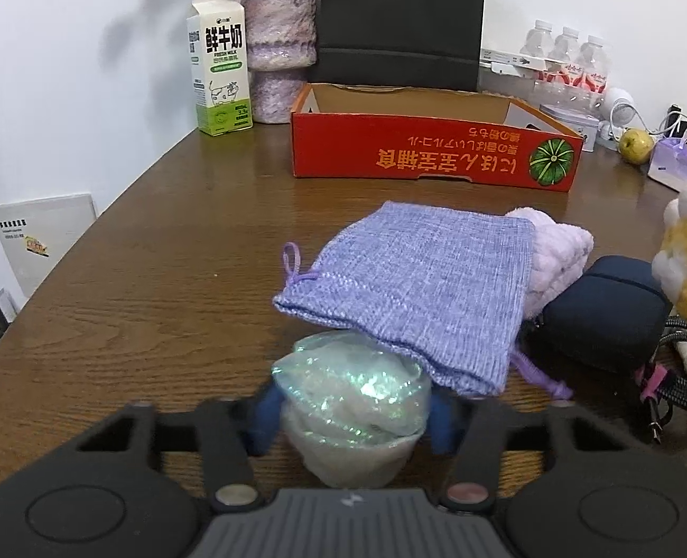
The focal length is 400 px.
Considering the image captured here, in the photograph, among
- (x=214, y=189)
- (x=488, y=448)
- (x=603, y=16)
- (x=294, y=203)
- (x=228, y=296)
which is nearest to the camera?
(x=488, y=448)

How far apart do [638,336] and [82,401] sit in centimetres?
29.3

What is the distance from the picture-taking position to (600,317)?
0.563 ft

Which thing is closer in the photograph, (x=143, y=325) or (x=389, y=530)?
(x=389, y=530)

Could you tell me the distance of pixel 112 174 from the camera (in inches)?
29.86

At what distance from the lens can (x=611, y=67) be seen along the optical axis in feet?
1.945

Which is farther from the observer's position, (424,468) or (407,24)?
(407,24)

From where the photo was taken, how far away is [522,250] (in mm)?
191

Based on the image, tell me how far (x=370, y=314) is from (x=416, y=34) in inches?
21.48

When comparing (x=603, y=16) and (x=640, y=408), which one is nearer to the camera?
(x=640, y=408)

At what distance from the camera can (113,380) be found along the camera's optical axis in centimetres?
18.6

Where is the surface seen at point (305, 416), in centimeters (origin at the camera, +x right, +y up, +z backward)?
(-1.2, -4.3, -11.8)

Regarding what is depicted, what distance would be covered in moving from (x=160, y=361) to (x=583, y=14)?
2.875 feet

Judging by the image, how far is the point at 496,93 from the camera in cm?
57.6

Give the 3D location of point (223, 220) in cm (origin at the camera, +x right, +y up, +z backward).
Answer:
(-10.5, 5.1, -32.9)

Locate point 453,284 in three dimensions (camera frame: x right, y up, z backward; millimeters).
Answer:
(47, -2, -164)

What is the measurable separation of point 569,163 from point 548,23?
1.270ft

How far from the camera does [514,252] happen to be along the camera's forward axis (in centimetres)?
19.0

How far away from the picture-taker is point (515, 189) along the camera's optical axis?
0.399 m

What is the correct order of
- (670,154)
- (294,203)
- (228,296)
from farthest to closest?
1. (670,154)
2. (294,203)
3. (228,296)

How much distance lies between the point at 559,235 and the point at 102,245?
0.355 metres

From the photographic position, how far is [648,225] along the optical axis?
13.98 inches

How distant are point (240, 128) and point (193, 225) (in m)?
0.318
